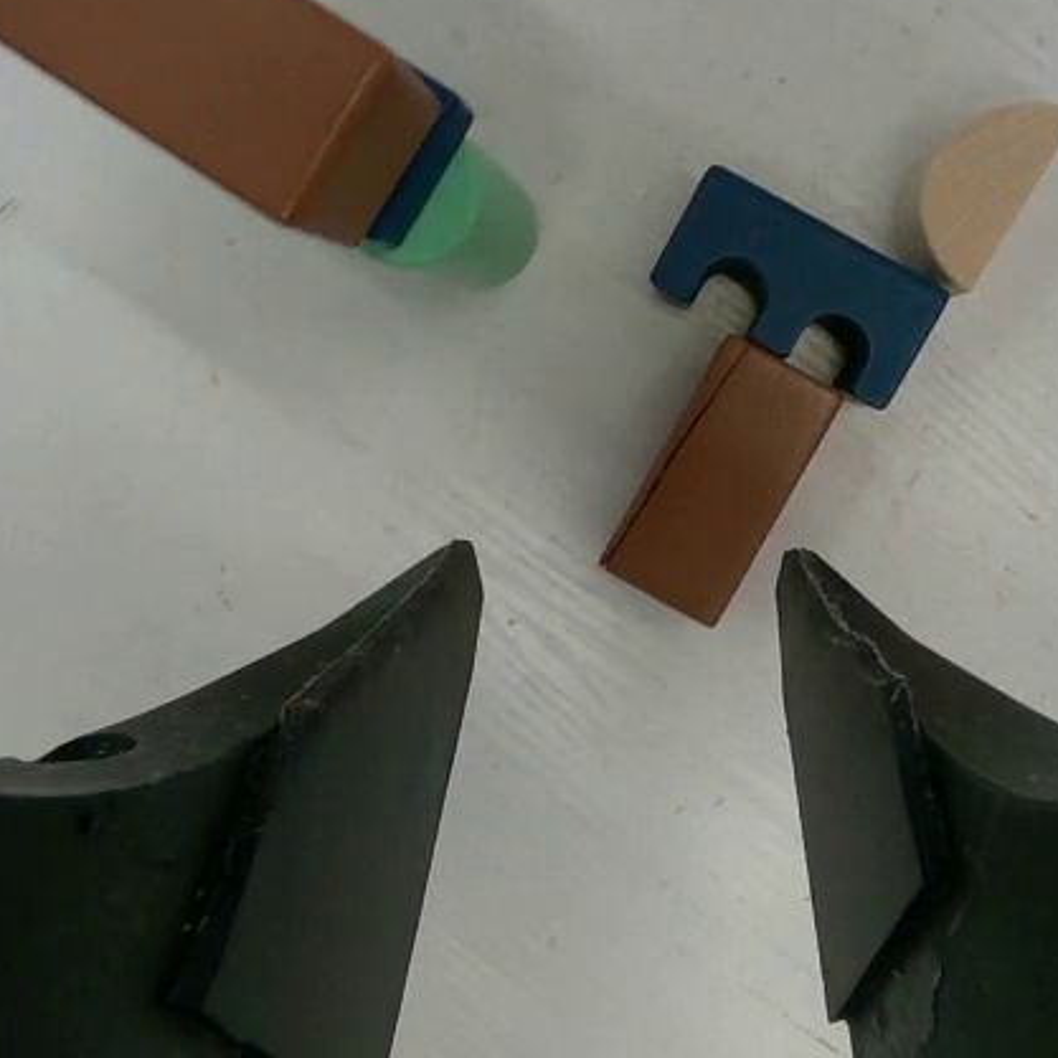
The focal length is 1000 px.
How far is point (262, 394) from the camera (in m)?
0.25
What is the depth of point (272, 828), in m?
0.07
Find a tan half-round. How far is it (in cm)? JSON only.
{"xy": [993, 191], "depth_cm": 21.1}
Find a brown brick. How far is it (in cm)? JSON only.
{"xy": [724, 475], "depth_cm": 21.8}
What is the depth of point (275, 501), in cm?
25.3
